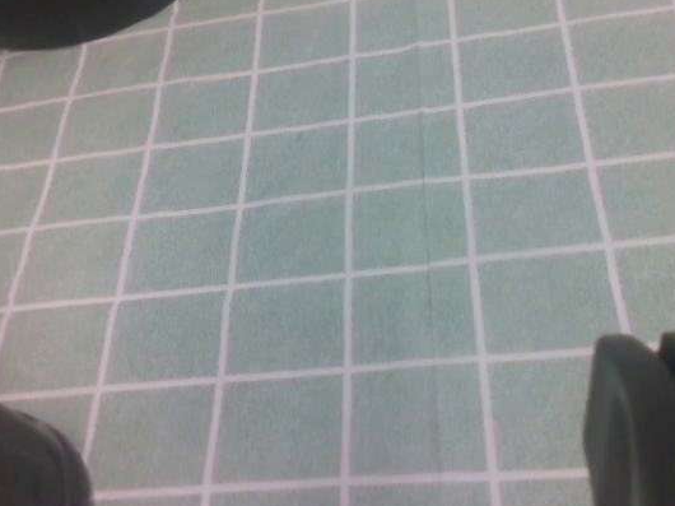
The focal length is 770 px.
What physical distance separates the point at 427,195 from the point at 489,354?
0.076 metres

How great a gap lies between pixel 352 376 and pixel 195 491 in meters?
0.068

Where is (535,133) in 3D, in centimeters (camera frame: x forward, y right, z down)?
(32.2, 8.3, -5.0)

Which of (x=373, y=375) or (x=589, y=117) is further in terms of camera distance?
(x=589, y=117)

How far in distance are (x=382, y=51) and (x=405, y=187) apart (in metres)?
0.083

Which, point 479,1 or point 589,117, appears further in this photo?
point 479,1

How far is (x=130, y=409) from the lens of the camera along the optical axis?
0.299m

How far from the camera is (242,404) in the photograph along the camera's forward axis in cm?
28.9

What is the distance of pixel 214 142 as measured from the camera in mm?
364

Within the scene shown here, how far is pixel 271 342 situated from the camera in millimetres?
300

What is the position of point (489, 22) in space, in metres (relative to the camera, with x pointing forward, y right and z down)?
(0.362, 0.071, -0.108)

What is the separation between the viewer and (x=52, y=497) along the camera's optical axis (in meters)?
0.268

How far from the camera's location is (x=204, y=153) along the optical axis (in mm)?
361

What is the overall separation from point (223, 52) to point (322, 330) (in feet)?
0.564

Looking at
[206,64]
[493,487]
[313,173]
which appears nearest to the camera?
[493,487]

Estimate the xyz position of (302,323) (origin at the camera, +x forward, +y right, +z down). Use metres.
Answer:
(0.301, -0.014, 0.027)

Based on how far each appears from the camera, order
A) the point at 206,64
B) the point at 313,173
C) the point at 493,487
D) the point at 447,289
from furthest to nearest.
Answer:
the point at 206,64 > the point at 313,173 > the point at 447,289 > the point at 493,487

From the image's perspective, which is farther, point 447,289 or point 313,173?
point 313,173

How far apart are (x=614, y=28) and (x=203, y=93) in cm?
19.4

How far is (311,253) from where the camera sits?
12.51 inches

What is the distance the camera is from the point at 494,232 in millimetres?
302

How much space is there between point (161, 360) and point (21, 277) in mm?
86

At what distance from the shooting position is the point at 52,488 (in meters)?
0.269
